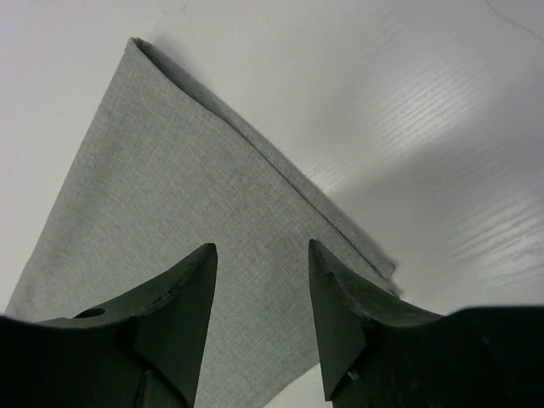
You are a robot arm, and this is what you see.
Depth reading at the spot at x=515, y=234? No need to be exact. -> 173 millimeters
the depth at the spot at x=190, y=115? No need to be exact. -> 240 millimeters
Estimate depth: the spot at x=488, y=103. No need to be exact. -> 170 millimeters
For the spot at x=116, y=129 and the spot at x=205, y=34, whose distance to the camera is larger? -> The spot at x=116, y=129
